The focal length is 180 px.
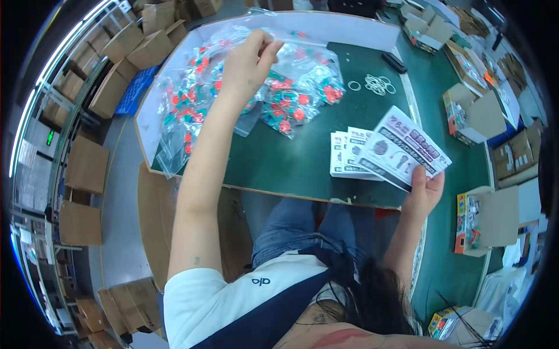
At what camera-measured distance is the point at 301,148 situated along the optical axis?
42.8 cm

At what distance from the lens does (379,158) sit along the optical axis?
20.9cm

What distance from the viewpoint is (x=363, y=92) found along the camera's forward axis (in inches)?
17.23

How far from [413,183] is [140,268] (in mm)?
1953

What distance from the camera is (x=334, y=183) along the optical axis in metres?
0.39

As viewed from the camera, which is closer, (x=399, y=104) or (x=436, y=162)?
(x=436, y=162)

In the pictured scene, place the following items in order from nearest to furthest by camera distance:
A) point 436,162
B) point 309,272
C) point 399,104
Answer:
point 436,162
point 309,272
point 399,104

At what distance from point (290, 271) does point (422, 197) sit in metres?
0.23

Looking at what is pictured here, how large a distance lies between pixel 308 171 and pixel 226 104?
0.26 m

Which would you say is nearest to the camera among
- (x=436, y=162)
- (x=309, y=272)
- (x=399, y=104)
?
(x=436, y=162)

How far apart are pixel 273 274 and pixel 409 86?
0.65m

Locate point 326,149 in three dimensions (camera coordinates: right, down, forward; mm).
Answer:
(113, -58, 417)

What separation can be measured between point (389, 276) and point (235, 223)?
0.81 metres

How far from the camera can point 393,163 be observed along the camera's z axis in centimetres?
20.6

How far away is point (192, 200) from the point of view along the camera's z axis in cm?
24.3

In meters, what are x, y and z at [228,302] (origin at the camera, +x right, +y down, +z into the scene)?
(-0.059, 0.152, 0.164)

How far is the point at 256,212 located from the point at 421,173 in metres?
1.00

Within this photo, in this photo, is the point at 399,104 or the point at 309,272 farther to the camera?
the point at 399,104

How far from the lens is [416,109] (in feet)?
1.31

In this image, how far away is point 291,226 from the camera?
55.8 centimetres

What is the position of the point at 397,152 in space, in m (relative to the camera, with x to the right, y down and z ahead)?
(0.156, -0.028, 0.197)

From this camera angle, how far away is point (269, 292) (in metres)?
0.20
